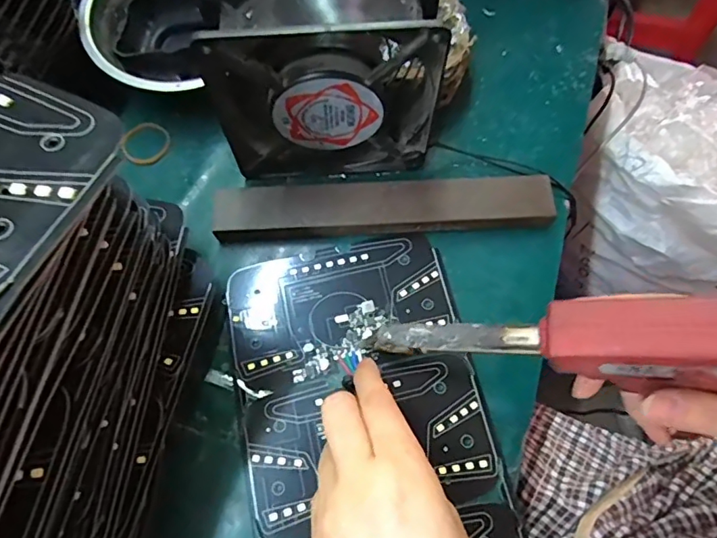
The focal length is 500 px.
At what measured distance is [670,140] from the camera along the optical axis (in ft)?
2.130

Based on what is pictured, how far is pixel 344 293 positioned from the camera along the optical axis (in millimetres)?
306

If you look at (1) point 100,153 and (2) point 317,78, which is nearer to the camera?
(1) point 100,153

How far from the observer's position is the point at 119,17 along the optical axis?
1.168 ft

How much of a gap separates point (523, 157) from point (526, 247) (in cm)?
6.6

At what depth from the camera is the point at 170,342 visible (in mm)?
275

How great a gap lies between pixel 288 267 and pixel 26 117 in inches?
6.79

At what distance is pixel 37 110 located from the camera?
159mm

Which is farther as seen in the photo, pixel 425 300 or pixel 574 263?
pixel 574 263

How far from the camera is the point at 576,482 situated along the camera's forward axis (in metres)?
0.365

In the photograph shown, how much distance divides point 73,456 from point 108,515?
0.057m

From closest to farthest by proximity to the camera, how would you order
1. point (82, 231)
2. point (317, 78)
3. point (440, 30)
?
point (82, 231) → point (440, 30) → point (317, 78)

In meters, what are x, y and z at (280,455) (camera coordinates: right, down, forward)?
(-0.042, 0.101, 0.273)

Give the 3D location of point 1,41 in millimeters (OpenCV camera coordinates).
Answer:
(-201, -128, 283)

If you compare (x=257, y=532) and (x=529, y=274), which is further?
(x=529, y=274)

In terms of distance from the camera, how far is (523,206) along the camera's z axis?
314 millimetres

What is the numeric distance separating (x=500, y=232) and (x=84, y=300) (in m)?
0.233

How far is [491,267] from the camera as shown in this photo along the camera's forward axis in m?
0.311

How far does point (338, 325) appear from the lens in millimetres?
300

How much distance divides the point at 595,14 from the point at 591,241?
16.08 inches

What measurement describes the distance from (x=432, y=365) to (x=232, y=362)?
0.116m

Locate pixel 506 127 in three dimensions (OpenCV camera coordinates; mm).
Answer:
(103, -98, 349)

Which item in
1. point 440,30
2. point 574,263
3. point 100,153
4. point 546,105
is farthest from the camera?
point 574,263
